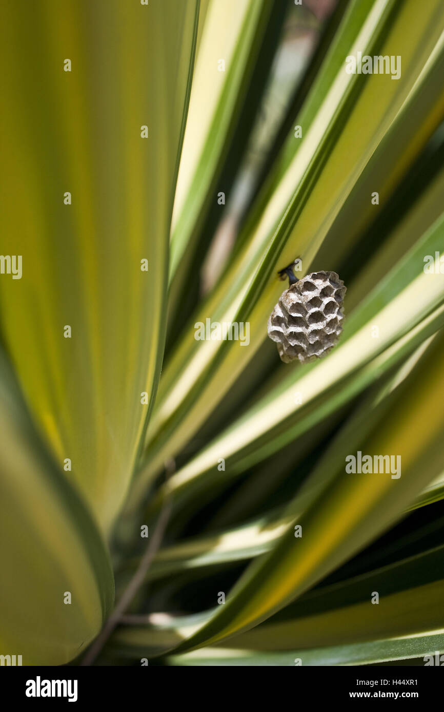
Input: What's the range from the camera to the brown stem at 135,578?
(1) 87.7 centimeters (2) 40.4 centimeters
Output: (2) 40.4 centimeters
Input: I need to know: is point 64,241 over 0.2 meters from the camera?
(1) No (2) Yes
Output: (2) Yes
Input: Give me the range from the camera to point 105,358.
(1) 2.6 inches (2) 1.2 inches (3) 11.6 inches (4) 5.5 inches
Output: (3) 11.6 inches
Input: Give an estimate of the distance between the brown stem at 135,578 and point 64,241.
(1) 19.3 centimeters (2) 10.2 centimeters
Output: (1) 19.3 centimeters
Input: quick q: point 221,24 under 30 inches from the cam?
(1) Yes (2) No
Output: (1) Yes
